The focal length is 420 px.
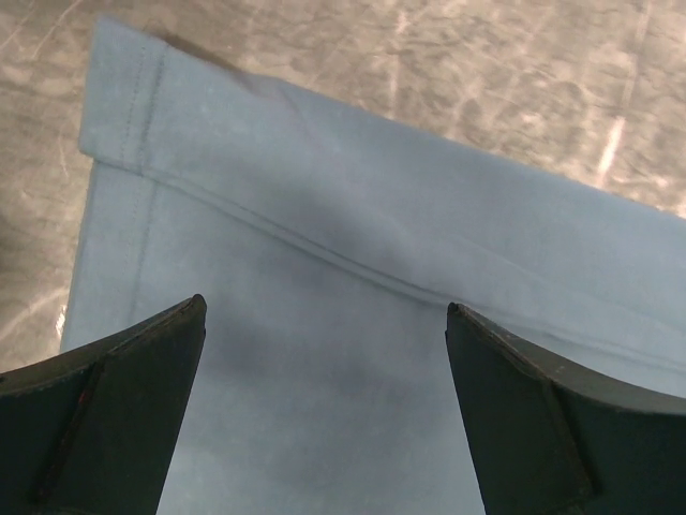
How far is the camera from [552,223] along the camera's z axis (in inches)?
8.67

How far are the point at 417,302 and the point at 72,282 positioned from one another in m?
0.156

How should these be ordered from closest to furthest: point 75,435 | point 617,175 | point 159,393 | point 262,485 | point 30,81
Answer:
1. point 75,435
2. point 159,393
3. point 30,81
4. point 262,485
5. point 617,175

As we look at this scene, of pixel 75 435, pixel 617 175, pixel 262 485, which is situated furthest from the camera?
pixel 617 175

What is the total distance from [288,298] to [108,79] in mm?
120

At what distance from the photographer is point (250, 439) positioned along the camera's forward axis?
19.8cm

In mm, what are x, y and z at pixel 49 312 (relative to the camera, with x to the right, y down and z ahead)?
(-123, 22, 176)

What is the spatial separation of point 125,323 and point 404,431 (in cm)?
14.3

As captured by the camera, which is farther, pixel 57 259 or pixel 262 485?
pixel 262 485

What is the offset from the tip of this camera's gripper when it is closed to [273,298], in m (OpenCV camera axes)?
(-0.025, 0.000, 0.045)

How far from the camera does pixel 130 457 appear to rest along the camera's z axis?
0.098 m

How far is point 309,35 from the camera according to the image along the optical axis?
187mm

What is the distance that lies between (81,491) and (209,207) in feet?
0.410

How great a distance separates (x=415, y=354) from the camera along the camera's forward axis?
0.692ft

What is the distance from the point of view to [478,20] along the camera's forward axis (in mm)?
203

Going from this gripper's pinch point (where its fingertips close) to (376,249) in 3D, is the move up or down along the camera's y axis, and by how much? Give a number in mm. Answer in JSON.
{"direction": "up", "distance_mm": 23}

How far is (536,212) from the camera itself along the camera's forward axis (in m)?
0.218

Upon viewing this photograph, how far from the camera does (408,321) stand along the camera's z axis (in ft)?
0.685

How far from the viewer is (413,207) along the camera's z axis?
20.4 cm

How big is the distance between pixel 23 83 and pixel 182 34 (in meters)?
0.066

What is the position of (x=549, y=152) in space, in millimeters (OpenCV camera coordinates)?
(108, -56, 216)

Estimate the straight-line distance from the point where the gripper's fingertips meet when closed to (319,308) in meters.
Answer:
0.050

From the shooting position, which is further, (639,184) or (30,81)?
(639,184)

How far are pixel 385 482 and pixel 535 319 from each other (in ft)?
0.381

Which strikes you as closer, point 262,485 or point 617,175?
point 262,485

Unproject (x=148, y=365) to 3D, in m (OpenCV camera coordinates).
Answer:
(-0.049, 0.027, 0.106)

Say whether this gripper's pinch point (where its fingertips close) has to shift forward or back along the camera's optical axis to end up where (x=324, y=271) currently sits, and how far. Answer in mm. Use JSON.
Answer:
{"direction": "forward", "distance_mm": 49}
